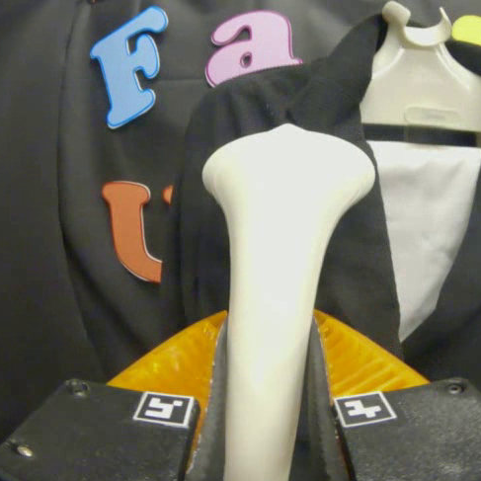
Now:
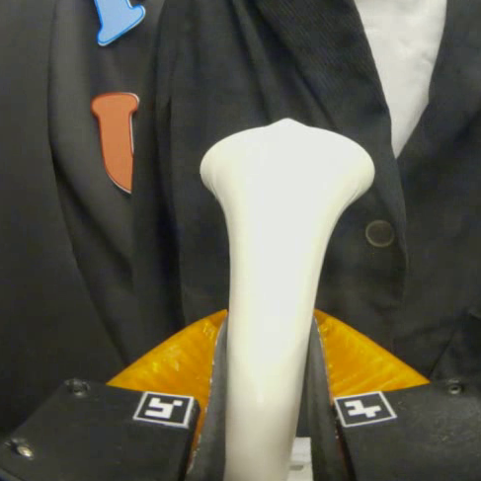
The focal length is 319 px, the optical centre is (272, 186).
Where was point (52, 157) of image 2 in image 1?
[63, 236]
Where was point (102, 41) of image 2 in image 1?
[111, 124]
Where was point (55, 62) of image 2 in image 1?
[65, 139]
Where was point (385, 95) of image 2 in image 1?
[399, 289]
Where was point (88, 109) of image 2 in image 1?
[98, 194]
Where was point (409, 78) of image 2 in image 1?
[424, 273]
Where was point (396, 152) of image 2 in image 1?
[401, 336]
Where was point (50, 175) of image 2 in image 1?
[61, 254]
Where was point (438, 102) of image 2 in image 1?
[446, 302]
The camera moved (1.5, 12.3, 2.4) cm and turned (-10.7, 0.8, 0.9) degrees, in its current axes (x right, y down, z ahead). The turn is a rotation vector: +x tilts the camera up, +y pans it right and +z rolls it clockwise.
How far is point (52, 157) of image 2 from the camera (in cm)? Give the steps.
Match in image 1: (63, 236)
Lens distortion: too large to triangulate
Estimated depth ≈ 72.8 cm
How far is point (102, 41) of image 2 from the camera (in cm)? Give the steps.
Match in image 1: (111, 124)
Lens distortion: too large to triangulate
Estimated depth ≈ 66.7 cm
